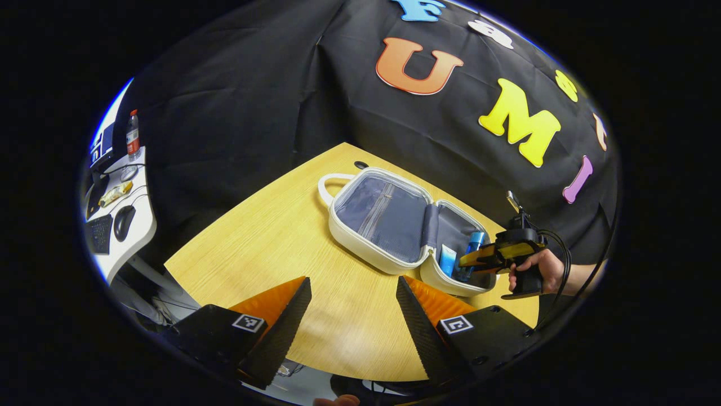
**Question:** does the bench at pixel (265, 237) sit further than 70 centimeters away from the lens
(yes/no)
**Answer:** No

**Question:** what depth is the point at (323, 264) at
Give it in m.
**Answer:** Around 0.28 meters

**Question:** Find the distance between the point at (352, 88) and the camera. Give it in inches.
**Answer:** Around 22 inches

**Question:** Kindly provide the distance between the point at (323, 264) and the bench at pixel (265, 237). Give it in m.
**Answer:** Around 0.11 meters

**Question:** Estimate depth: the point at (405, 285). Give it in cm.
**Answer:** Around 12 centimeters

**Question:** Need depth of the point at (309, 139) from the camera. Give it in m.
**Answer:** Around 0.73 meters

